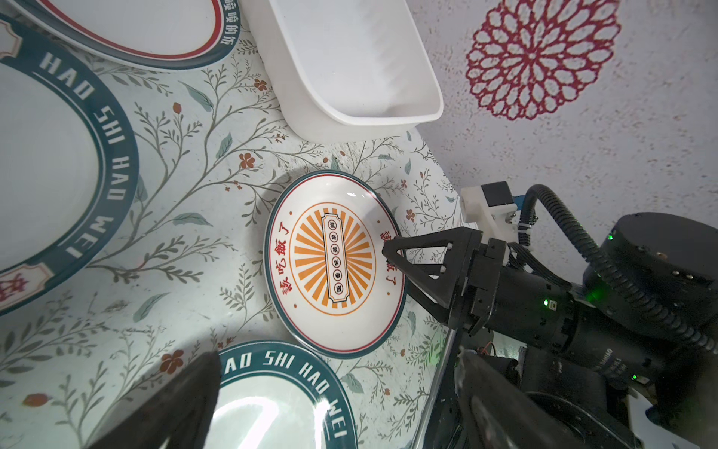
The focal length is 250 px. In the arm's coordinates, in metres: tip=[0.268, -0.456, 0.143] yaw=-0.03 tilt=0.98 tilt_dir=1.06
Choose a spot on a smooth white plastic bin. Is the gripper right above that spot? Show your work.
Smooth white plastic bin: at (342, 52)
Where the gripper would land: (249, 343)
Error right in the picture ≈ 0.086 m
Error up in the picture ≈ 0.350 m
Picture right, in the arm's axes = (cos(yaw), sin(yaw)) = (cos(-0.03), sin(-0.03)) = (1.000, -0.030)
Picture up, in the arm's axes = (-sin(yaw), cos(yaw)) = (0.030, 1.000)
Move = error right * picture right + error up * picture up = 0.086 * (1.000, -0.030) + 0.350 * (0.030, 1.000) = (0.096, 0.347) m
New position = tip + move = (0.268, -0.456) + (0.096, 0.347) = (0.364, -0.109) m
Distance to move = sqrt(0.096^2 + 0.347^2) = 0.360 m
Lined up (within 0.02 m)? 0.360 >= 0.02, so no
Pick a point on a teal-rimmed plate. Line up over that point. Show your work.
Teal-rimmed plate: at (68, 152)
Where the gripper would land: (249, 343)
Error right in the picture ≈ -0.130 m
Error up in the picture ≈ 0.113 m
Picture right, in the arm's axes = (cos(yaw), sin(yaw)) = (cos(-0.03), sin(-0.03)) = (1.000, -0.030)
Picture up, in the arm's axes = (-sin(yaw), cos(yaw)) = (0.030, 1.000)
Move = error right * picture right + error up * picture up = -0.130 * (1.000, -0.030) + 0.113 * (0.030, 1.000) = (-0.127, 0.117) m
New position = tip + move = (0.268, -0.456) + (-0.127, 0.117) = (0.141, -0.339) m
Distance to move = sqrt((-0.127)^2 + 0.117^2) = 0.173 m
Already lined up (within 0.02 m)? 0.173 >= 0.02, so no
